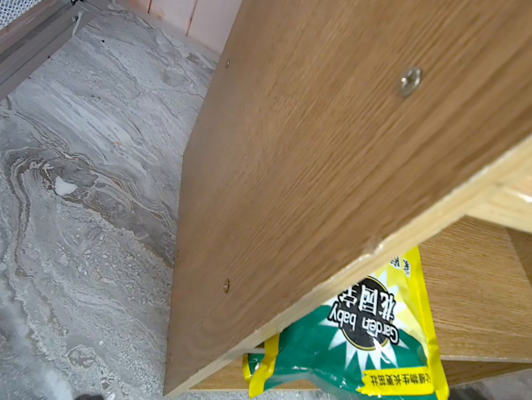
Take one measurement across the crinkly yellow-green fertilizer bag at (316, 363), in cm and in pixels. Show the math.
Real span ≈ 11.1 cm
Edges: (247, 378), (435, 338)
Span in the image = √((435 - 247)² + (378 - 338)²) = 192 px
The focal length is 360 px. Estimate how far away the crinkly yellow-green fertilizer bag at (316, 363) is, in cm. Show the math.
Depth = focal length · real span / span in the image = 360 · 11.1 / 192 = 20.8 cm
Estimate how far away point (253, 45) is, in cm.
25.8
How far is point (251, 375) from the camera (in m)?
0.197
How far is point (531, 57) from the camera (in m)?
0.073
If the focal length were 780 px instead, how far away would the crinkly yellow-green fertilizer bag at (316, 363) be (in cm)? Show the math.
Depth = focal length · real span / span in the image = 780 · 11.1 / 192 = 45.1 cm
